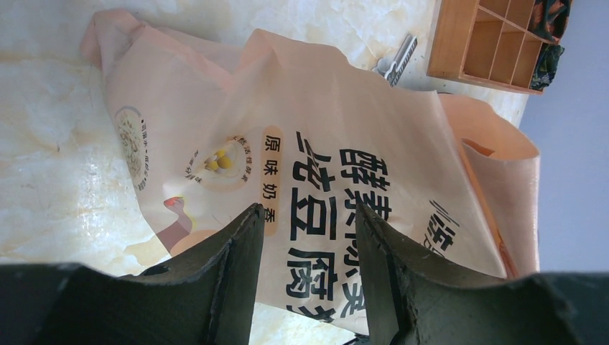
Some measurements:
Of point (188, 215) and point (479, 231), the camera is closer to point (479, 231).
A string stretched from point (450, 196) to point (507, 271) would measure 43 millimeters.
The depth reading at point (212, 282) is 70 millimeters.
